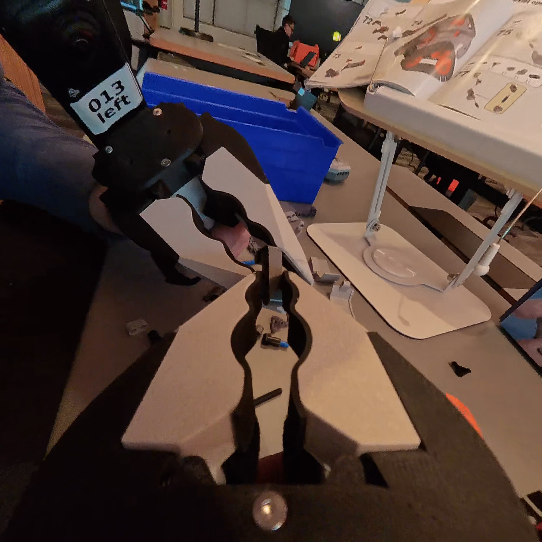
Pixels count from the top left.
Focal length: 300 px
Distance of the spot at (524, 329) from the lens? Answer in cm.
32.1 cm.
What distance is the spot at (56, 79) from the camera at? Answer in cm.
15.5 cm.
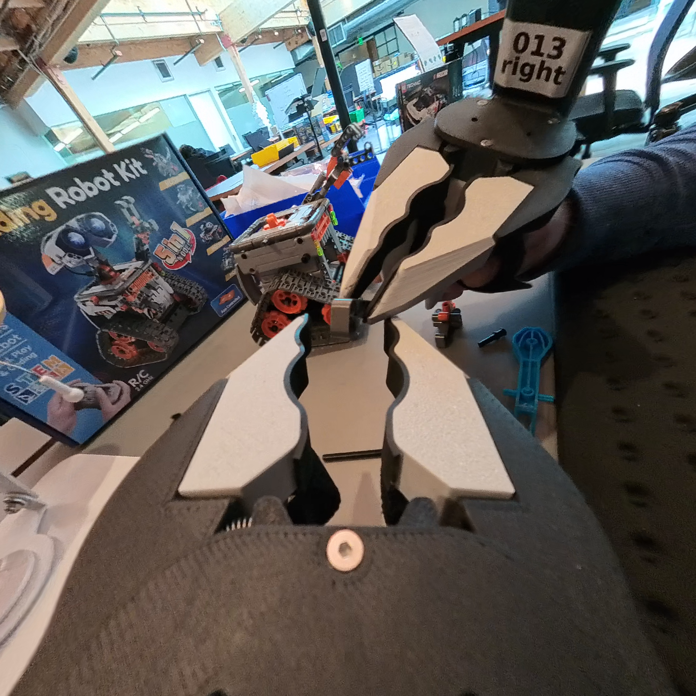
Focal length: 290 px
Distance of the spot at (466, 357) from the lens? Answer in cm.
24.4 cm.
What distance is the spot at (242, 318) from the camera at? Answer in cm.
43.3 cm.
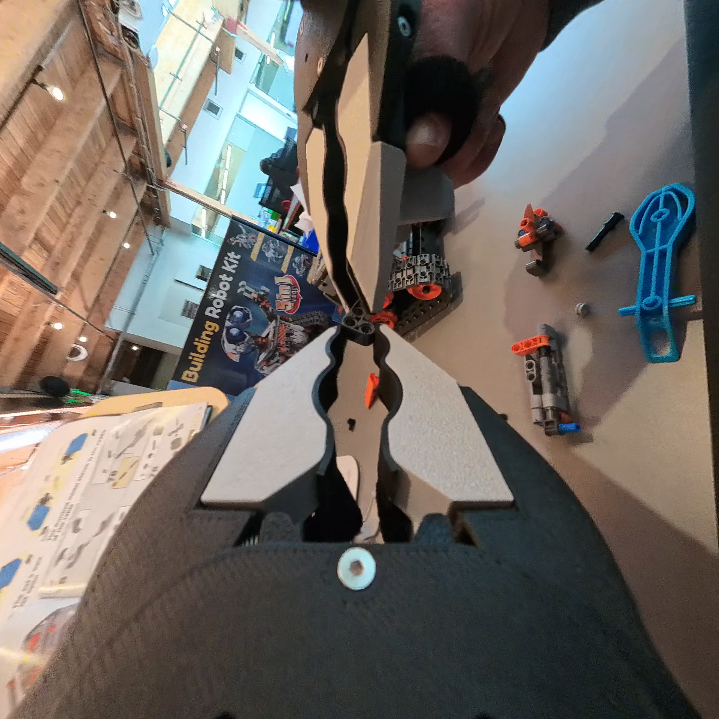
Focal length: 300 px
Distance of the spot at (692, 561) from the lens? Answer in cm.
12.2 cm.
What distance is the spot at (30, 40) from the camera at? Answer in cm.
272.5 cm.
